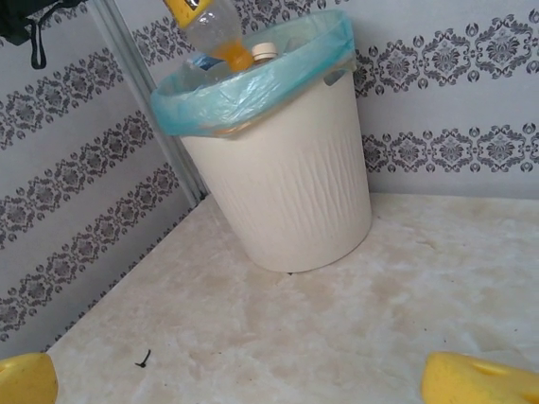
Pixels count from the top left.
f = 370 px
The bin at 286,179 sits 459 millimetres from the camera.
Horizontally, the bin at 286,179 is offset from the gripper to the right.
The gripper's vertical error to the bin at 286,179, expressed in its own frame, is 70 millimetres down.
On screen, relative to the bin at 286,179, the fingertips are lower.
